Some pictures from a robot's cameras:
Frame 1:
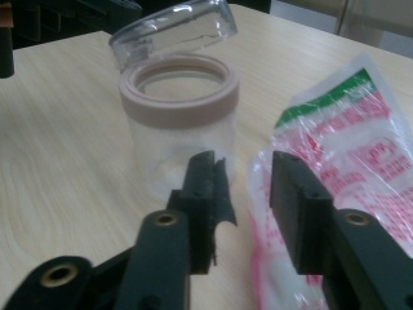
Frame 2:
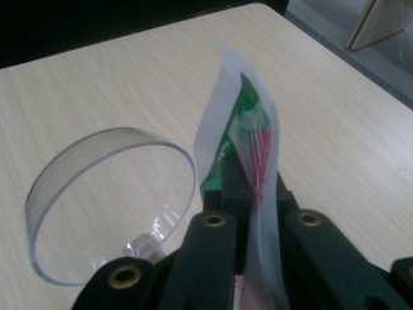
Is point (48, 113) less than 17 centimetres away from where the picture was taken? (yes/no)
No
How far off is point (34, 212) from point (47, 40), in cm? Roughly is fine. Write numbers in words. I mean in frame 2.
Fifty-seven centimetres
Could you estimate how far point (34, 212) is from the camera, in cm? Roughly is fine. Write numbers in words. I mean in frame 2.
Ten centimetres
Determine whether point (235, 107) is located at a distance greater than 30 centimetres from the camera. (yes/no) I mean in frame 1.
No
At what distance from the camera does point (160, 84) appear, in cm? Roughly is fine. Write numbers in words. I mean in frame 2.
Forty centimetres
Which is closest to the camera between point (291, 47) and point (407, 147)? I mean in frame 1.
Point (407, 147)
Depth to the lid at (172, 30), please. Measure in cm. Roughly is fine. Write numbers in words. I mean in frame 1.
Sixteen centimetres
